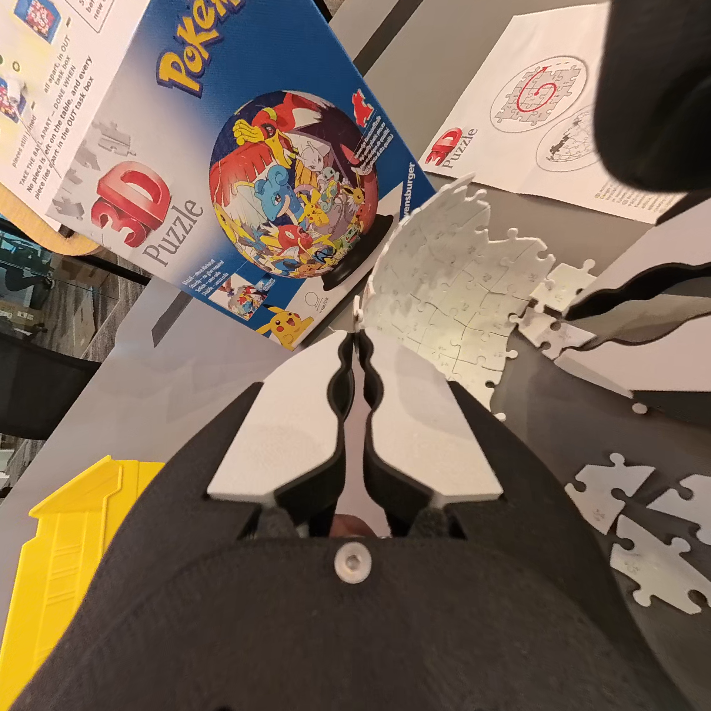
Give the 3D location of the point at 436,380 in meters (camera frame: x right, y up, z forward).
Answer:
(0.026, -0.008, 0.095)

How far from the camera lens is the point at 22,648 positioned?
12.04 inches

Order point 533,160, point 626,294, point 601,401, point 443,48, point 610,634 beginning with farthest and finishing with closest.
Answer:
point 443,48 > point 533,160 > point 601,401 > point 626,294 > point 610,634

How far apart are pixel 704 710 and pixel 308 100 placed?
0.35 metres

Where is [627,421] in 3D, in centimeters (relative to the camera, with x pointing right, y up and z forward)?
(14.3, -3.5, 15.7)

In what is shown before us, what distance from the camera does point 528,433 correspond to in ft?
0.59

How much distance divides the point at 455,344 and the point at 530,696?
0.18 m

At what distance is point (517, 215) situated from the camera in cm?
21.8

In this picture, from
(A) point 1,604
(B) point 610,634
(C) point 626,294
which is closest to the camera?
(B) point 610,634

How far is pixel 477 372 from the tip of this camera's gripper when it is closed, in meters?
0.10

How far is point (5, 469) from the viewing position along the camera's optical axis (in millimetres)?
3755

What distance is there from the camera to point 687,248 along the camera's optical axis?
4.24 inches

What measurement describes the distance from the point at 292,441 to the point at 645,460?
0.18 m

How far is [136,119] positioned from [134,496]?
11.44 inches

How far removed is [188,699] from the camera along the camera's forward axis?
0.04 meters

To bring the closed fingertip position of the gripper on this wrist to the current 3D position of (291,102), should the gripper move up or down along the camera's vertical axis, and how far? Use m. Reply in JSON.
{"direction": "up", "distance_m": 0.144}

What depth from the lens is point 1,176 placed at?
244mm

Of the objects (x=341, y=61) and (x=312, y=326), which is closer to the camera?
(x=341, y=61)

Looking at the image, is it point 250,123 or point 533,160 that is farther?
point 533,160

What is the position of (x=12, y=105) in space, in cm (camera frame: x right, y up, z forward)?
(-26.1, 19.0, 22.7)

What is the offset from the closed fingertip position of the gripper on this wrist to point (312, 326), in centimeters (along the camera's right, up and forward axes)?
(-4.2, 1.7, 14.4)

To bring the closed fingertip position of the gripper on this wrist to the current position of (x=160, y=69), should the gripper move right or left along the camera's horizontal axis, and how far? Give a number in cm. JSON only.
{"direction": "left", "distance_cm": 10.5}

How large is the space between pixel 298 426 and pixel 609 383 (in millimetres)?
136

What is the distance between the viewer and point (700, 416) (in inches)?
3.63

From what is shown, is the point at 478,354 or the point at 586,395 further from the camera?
the point at 478,354

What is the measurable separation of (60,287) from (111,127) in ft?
19.65

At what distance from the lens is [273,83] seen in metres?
0.18
